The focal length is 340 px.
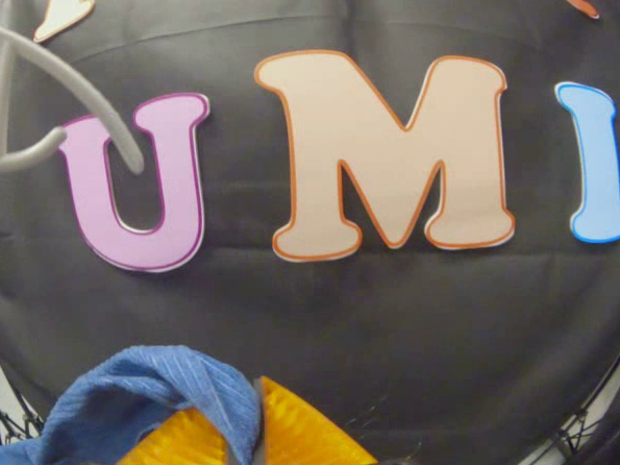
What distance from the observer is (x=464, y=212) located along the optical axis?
41.9 centimetres

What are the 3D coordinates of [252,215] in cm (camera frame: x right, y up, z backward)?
(-7.4, 2.6, -43.2)

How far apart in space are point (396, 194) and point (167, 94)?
0.349 meters

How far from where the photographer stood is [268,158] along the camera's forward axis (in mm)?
413

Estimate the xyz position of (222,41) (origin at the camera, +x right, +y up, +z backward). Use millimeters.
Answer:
(-107, 311, -389)

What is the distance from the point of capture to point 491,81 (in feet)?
1.232

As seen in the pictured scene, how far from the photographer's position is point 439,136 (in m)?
0.395

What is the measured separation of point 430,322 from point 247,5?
590 millimetres

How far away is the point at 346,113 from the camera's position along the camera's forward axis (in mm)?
389

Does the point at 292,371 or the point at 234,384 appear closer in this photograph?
the point at 234,384

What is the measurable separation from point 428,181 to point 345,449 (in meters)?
0.386

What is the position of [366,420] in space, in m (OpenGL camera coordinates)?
(0.117, -0.365, -0.492)

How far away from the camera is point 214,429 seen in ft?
0.289

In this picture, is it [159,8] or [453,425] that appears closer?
[159,8]

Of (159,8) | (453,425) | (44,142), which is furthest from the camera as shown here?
(453,425)

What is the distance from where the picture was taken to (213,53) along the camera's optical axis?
39.2 cm

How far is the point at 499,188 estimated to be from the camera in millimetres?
408

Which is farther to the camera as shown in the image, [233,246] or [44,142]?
[233,246]

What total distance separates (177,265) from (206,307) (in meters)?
0.084

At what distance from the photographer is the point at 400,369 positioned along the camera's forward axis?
47.0 centimetres

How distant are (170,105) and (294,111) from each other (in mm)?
172

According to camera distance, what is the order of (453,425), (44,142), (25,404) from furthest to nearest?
1. (25,404)
2. (453,425)
3. (44,142)

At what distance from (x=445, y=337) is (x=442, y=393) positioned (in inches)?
5.17
